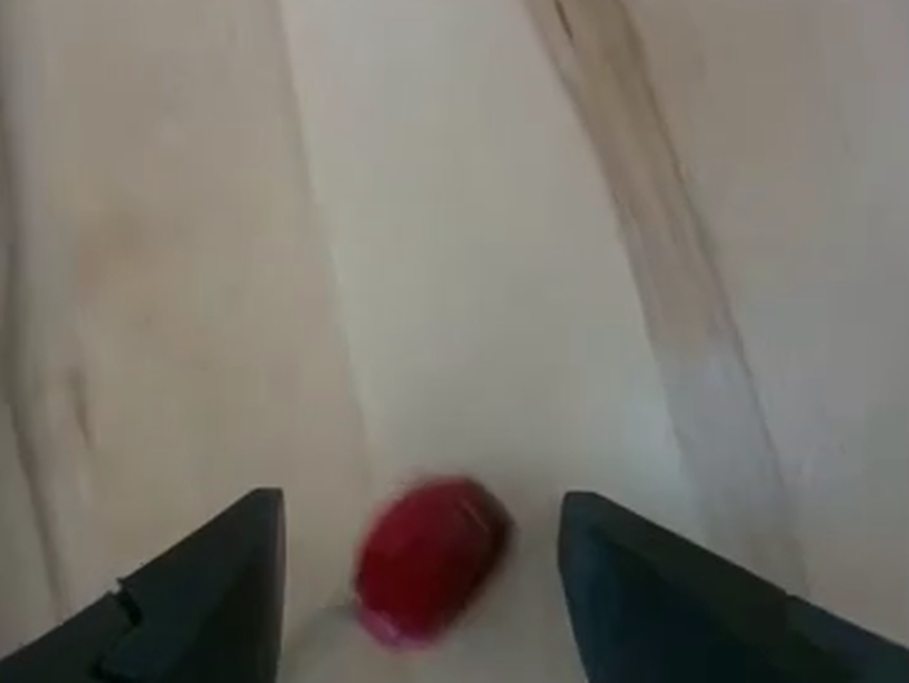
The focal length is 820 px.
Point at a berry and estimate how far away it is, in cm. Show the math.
Location: (425, 561)
Endpoints: (367, 629), (482, 486)
Apparent size = √((482 − 367)² + (629 − 486)²) = 184 px
Physical size ≈ 2.5 cm
Depth = focal length × physical size / apparent size = 820 × 2.5 / 184 = 11.1 cm
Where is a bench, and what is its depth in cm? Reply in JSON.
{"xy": [847, 222], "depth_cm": 11.9}
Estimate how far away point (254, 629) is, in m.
0.09
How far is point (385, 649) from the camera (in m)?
0.12
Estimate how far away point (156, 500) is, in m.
0.13
